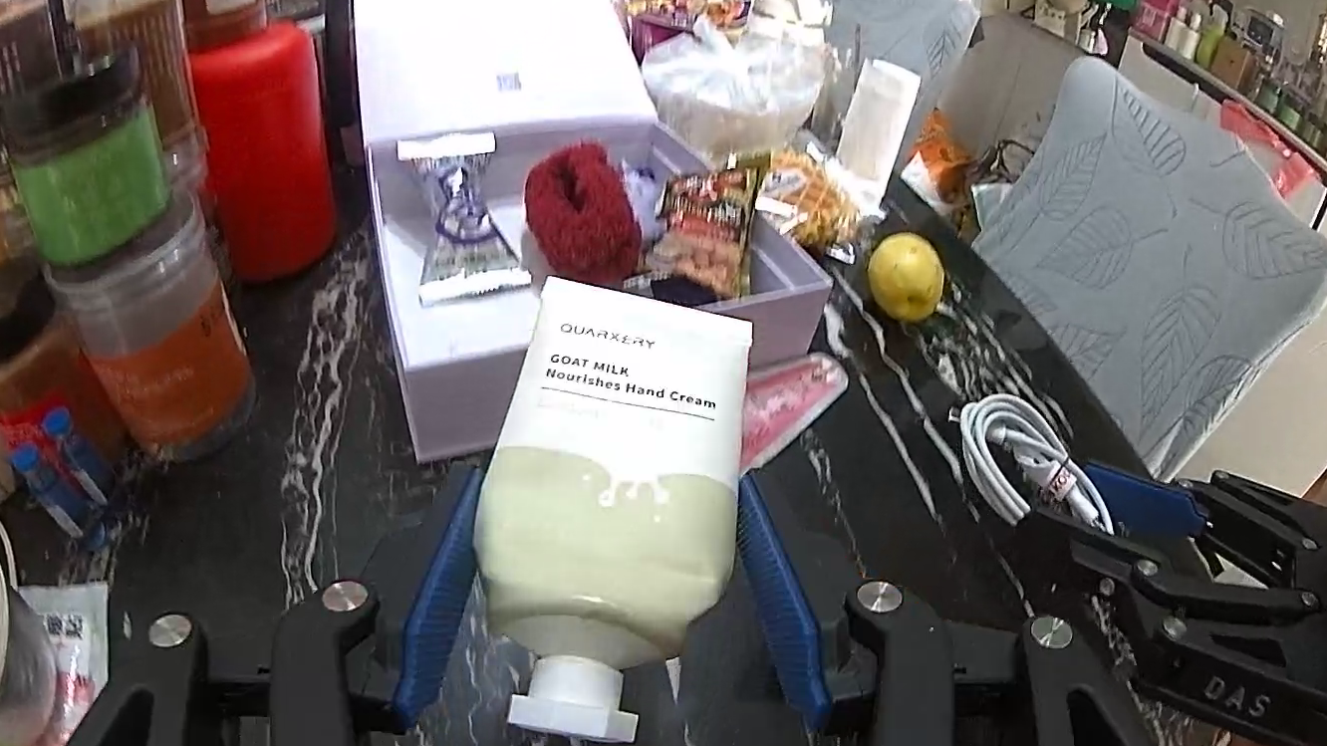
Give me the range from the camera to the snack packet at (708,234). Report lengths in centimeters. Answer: Close to 34.5 cm.
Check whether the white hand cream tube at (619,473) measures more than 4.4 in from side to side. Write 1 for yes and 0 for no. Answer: 0
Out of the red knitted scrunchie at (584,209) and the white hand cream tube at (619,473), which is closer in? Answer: I'd say the white hand cream tube.
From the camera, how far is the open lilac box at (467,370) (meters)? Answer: Close to 0.248 m.
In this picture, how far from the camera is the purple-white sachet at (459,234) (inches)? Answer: About 14.0 in.
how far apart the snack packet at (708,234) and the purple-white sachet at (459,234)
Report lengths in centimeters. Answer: They're about 14.7 cm apart.
